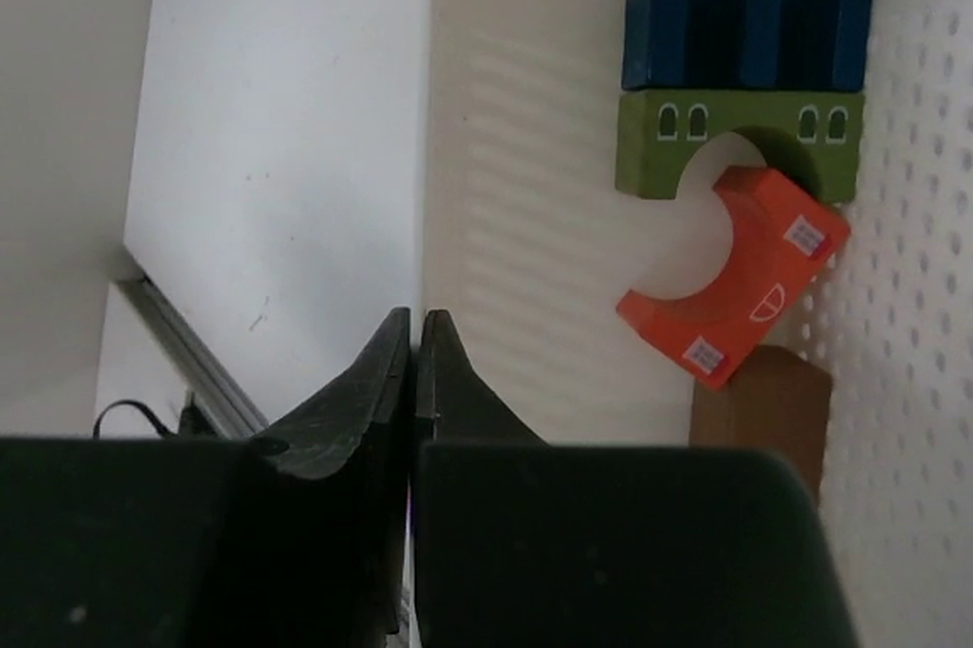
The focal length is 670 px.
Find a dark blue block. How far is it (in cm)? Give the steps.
Position in the image: (659, 4)
Endpoints: (625, 28), (686, 30)
Span in pixels = √((686 − 625)² + (30 − 28)²) = 61 px
Real span ≈ 1.8 cm
Distance = focal length × real span ÷ span in pixels = 670 × 1.8 ÷ 61 = 19.8 cm
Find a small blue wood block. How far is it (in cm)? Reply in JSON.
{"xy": [824, 14], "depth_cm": 18.9}
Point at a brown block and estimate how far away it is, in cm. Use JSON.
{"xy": [772, 406], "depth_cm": 20.4}
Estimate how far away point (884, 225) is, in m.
0.186
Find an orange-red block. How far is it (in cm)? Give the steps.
Position in the image: (787, 234)
Endpoints: (666, 354), (799, 189)
Span in pixels = √((799 − 666)² + (354 − 189)²) = 212 px
Real span ≈ 6.2 cm
Distance = focal length × real span ÷ span in pixels = 670 × 6.2 ÷ 212 = 19.6 cm
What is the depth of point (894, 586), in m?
0.184
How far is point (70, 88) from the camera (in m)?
0.596
